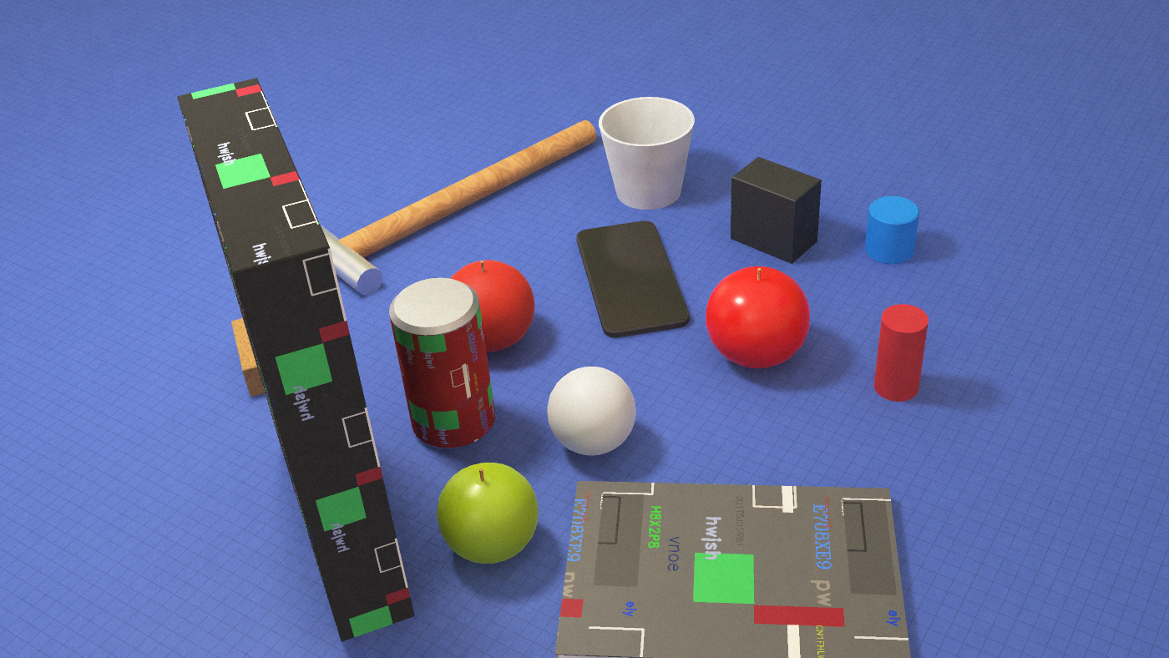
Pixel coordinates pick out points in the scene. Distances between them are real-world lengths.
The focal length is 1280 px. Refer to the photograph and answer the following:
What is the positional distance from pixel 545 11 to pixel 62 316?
2.309ft

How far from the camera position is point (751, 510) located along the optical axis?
906 mm

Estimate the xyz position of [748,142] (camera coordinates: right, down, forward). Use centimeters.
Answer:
(16.8, -19.1, 130.6)

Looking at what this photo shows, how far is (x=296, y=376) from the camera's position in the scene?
2.329 ft

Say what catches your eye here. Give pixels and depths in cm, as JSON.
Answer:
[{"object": "can", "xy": [443, 361], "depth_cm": 92.7}, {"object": "cup", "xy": [647, 164], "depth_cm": 118.0}]

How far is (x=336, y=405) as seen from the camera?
733 millimetres

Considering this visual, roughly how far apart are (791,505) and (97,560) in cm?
50.0

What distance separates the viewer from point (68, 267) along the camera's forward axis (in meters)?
1.207

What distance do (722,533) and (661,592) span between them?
0.220ft

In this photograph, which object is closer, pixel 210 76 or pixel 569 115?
pixel 569 115

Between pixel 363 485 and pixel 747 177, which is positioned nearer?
pixel 363 485

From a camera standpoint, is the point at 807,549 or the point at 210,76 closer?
the point at 807,549

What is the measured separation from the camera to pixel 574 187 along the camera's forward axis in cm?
126.1

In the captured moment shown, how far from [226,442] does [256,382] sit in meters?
0.059

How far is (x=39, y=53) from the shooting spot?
1.562m

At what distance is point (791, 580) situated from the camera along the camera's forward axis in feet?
2.808

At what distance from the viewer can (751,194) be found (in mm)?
1131

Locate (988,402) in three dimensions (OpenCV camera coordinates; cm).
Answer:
(31.3, 5.7, 99.2)
